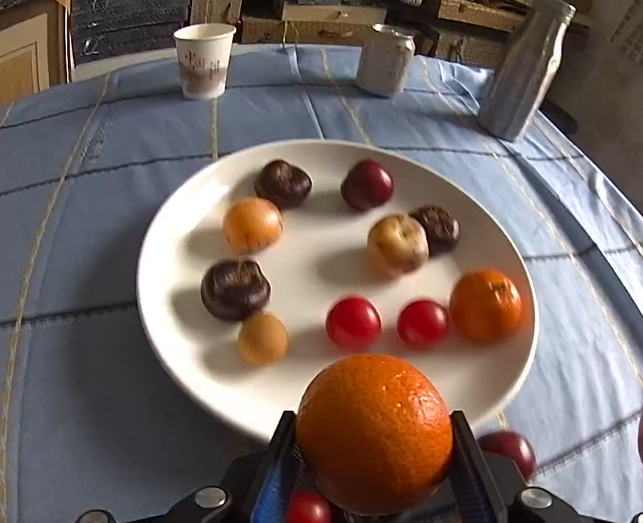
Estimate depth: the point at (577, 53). 1300 mm
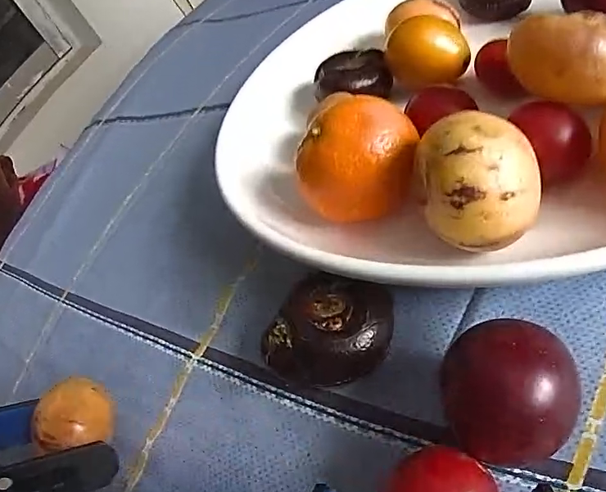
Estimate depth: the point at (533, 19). 150 mm
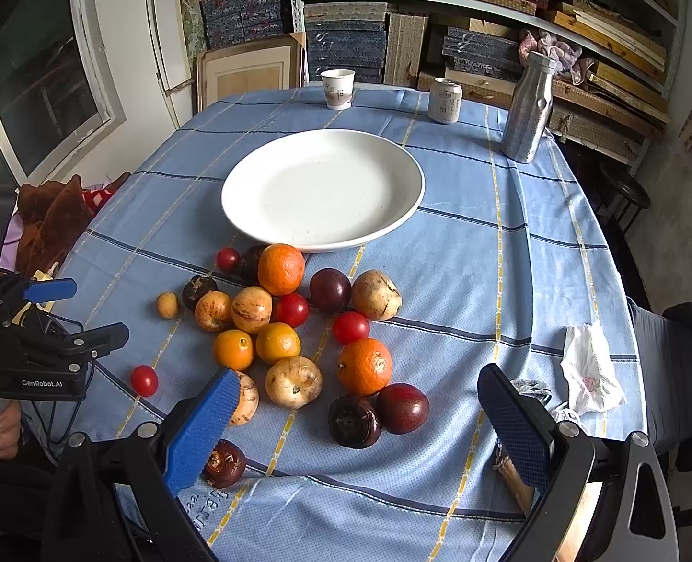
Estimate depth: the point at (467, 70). 1004 mm
